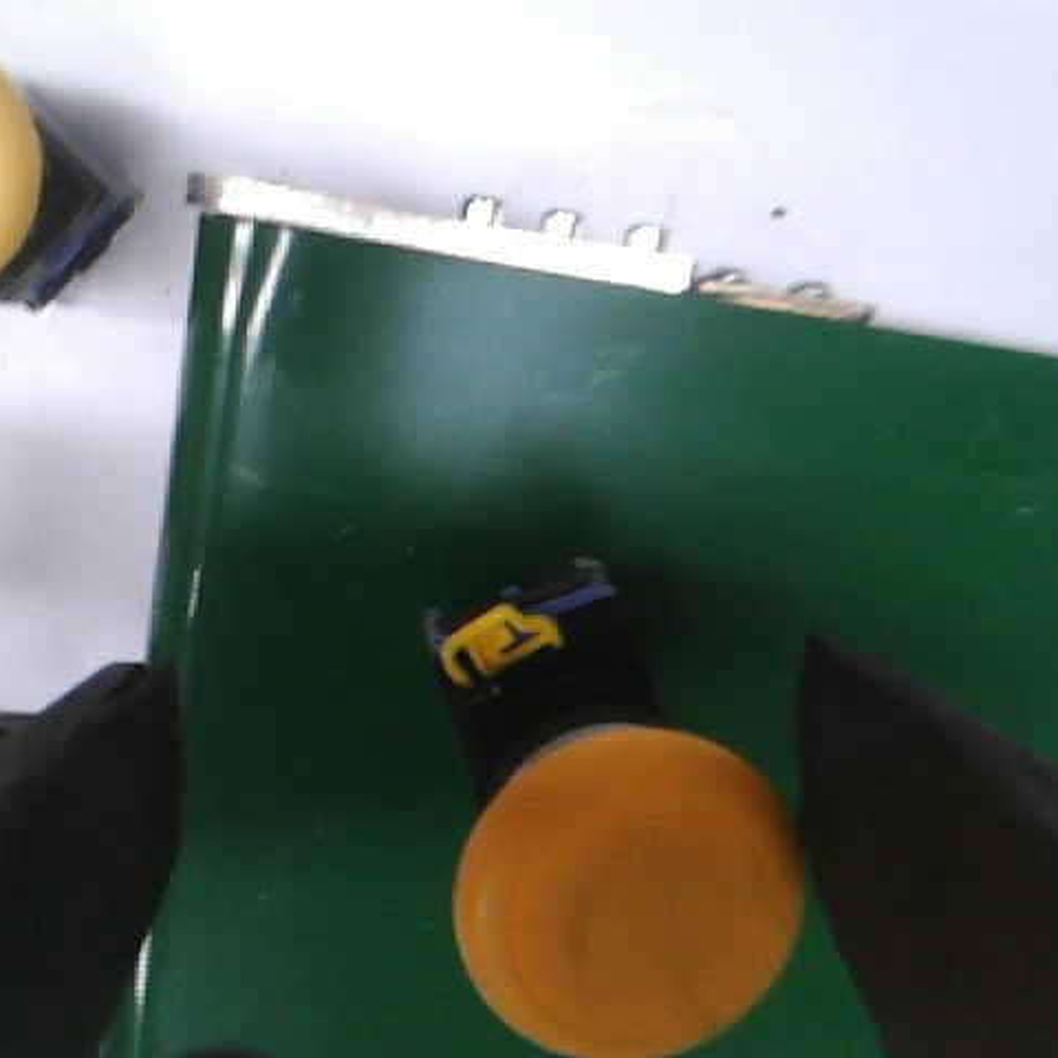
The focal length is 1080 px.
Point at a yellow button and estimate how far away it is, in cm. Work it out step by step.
Position in the image: (631, 893)
Edges: (457, 892), (803, 892)
Size in the image = 803 - 457 = 346 px
Physical size ≈ 3.6 cm
Distance = focal length * physical size / size in the image = 1080 * 3.6 / 346 = 11.2 cm
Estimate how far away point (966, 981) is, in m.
0.083
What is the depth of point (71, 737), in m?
0.091
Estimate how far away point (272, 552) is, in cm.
17.4
